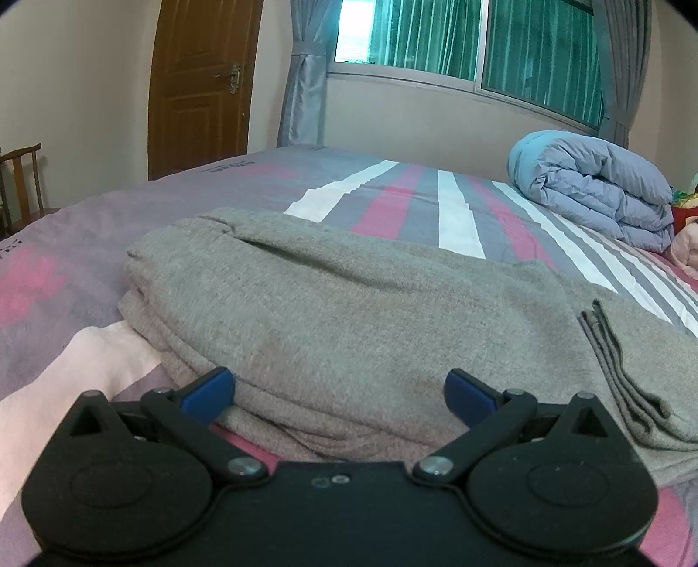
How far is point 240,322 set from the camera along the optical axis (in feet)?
0.519

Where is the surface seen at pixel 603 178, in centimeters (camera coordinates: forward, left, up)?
(64.2, -72.6, 33.5)

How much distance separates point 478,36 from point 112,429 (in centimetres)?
195.8

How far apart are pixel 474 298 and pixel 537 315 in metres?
0.052

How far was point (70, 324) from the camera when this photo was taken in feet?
0.521

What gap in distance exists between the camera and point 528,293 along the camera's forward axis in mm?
224

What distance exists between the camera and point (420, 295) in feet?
0.674

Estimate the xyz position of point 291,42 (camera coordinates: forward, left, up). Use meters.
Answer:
(1.330, 0.276, 1.374)

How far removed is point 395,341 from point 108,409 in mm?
133

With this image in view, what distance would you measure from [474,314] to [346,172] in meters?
0.599

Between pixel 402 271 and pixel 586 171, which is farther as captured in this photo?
pixel 586 171

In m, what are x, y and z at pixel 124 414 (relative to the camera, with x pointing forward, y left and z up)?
(0.076, 0.064, -0.034)

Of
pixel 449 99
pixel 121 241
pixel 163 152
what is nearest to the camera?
pixel 121 241

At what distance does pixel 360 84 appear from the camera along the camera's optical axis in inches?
55.22

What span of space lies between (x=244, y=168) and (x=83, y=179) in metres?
1.583

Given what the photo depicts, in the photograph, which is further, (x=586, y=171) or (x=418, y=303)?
(x=586, y=171)

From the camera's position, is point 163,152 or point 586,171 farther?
point 163,152

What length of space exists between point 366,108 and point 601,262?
142.6cm

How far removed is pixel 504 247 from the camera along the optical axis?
366mm

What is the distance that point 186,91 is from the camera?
1530mm

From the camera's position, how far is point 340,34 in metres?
1.342

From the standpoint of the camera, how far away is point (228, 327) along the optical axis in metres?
0.154

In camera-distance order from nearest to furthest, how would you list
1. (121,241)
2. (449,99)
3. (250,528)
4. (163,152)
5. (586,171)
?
1. (250,528)
2. (121,241)
3. (586,171)
4. (449,99)
5. (163,152)
